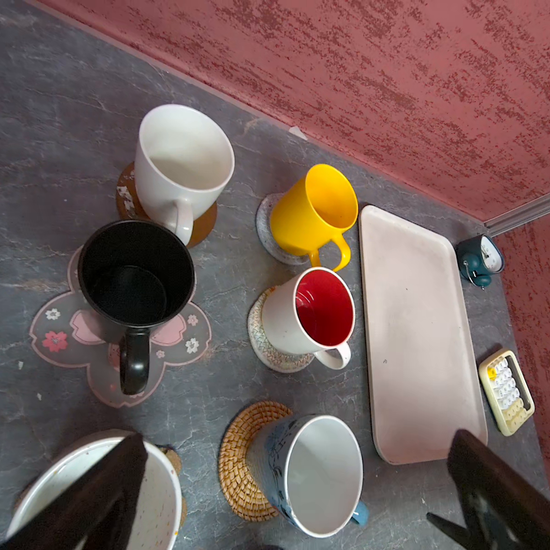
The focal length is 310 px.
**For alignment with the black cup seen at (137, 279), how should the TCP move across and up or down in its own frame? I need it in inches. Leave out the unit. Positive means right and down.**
(-6.4, 2.4)

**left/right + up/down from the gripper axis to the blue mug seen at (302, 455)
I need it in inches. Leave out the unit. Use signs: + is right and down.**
(0.3, 9.0)

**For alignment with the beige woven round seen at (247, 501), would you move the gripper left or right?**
left

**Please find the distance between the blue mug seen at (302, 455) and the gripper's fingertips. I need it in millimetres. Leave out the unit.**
277

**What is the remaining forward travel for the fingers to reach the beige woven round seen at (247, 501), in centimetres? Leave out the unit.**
12.5

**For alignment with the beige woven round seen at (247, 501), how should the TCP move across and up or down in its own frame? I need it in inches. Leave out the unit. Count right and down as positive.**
(-1.9, 9.8)

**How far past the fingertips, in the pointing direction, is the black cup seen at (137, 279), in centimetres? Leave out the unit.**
22.3

